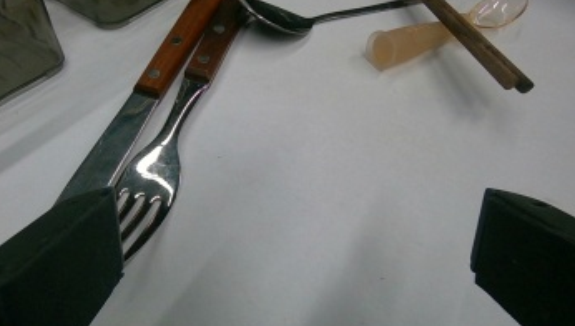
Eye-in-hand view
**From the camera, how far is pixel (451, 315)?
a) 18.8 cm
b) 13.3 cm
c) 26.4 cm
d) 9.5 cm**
b

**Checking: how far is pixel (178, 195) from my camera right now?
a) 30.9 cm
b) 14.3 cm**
b

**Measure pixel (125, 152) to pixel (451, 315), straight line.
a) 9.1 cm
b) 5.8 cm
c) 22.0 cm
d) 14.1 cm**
d

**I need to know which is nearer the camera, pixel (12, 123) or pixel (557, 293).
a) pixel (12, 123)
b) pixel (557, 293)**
b

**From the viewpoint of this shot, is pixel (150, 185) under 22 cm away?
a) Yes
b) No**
a

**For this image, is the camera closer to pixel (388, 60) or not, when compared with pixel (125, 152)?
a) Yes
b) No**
b

